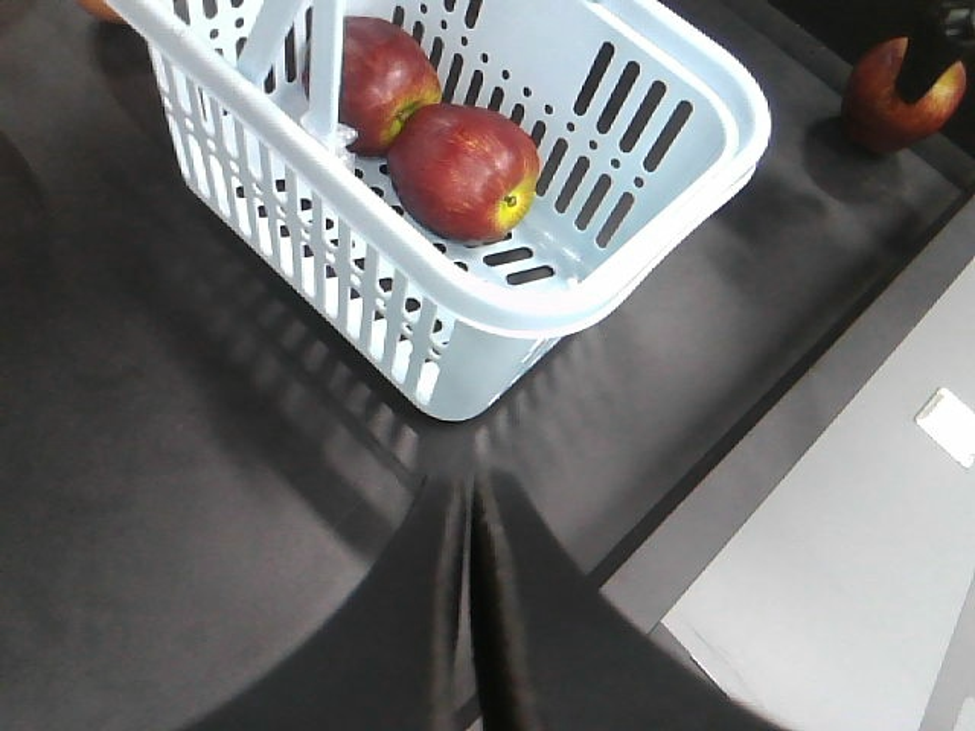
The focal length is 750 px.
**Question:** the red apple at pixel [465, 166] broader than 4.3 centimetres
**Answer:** Yes.

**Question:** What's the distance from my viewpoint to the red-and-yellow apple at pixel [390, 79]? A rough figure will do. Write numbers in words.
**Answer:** Thirty-nine centimetres.

